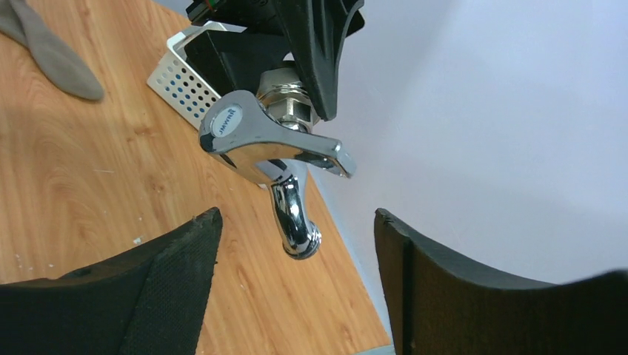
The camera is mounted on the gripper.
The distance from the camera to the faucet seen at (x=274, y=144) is 11 centimeters.
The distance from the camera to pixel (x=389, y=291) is 12 centimeters.
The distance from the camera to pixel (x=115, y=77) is 46 centimeters.
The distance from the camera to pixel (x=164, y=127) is 49 centimeters.
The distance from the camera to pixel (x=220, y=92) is 19 centimeters.
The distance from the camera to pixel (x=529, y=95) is 60 centimeters.
